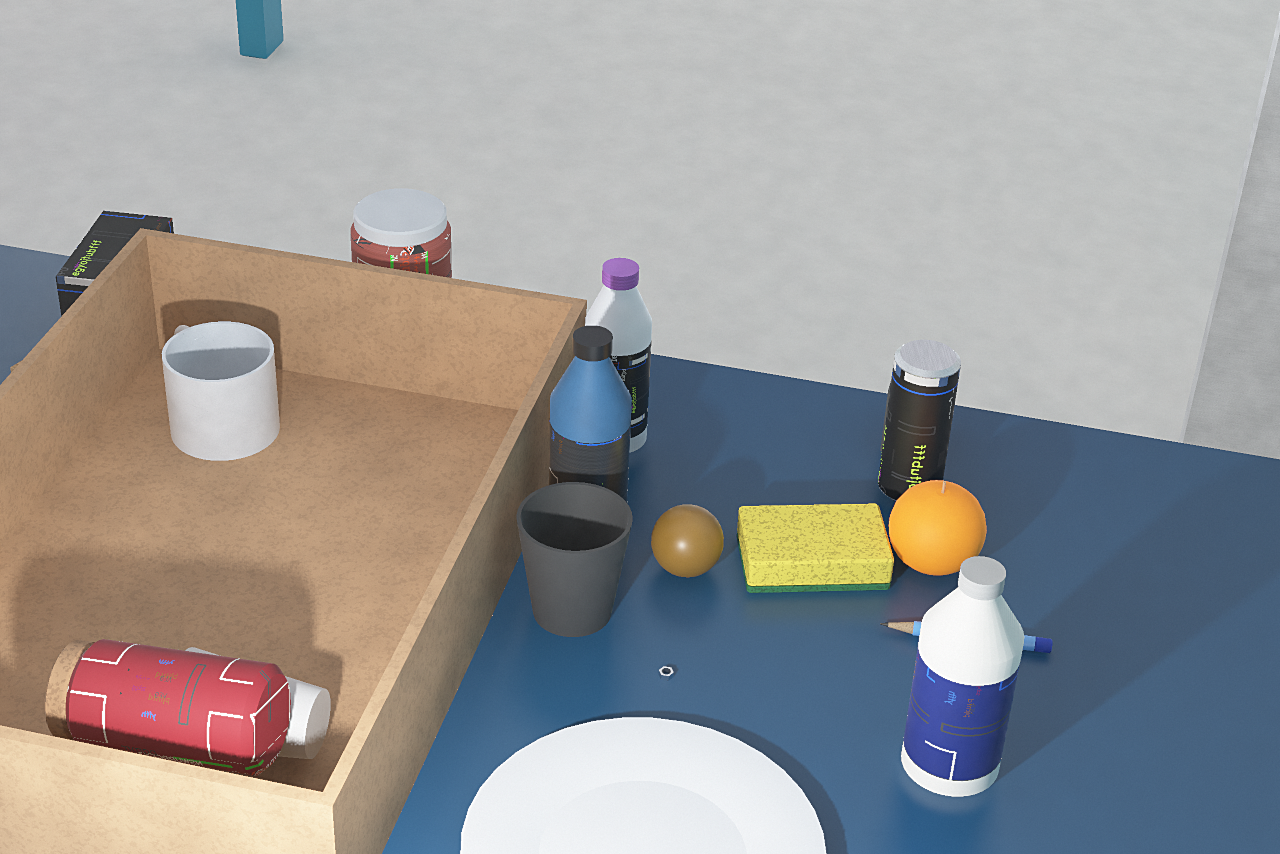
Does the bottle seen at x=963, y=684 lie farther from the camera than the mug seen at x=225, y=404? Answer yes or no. No
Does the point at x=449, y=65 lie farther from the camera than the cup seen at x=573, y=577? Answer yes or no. Yes
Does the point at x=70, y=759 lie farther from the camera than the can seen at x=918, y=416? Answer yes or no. No
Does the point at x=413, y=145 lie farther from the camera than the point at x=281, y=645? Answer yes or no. Yes
